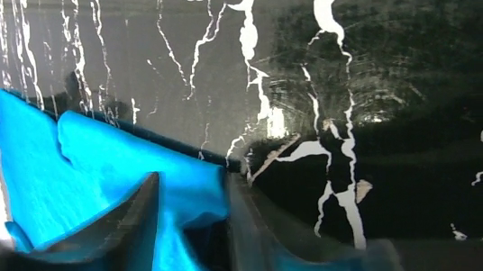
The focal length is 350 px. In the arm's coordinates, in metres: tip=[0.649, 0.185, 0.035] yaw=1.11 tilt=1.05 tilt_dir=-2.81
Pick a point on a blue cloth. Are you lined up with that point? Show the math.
Blue cloth: at (95, 161)
Spot straight below the gripper: (215, 171)
Offset right in the image ≈ -0.118 m
Offset up in the image ≈ -0.022 m, after correcting for the viewing angle (in raw pixels, the point is above the landing spot)
Image right, in the arm's axes = (cos(yaw), sin(yaw)) = (cos(1.11), sin(1.11)) = (0.445, 0.896)
Image up, in the arm's axes = (-sin(yaw), cos(yaw)) = (-0.896, 0.445)
Move = offset right × image right + offset up × image up = -0.118 × (0.445, 0.896) + (-0.022) × (-0.896, 0.445) = (-0.033, -0.116) m
Goal = tip + move = (0.649, 0.185) + (-0.033, -0.116) = (0.616, 0.069) m
Distance to move = √((-0.033)² + (-0.116)²) = 0.121 m
Lined up (within 0.02 m)? 0.121 ≥ 0.02, so no
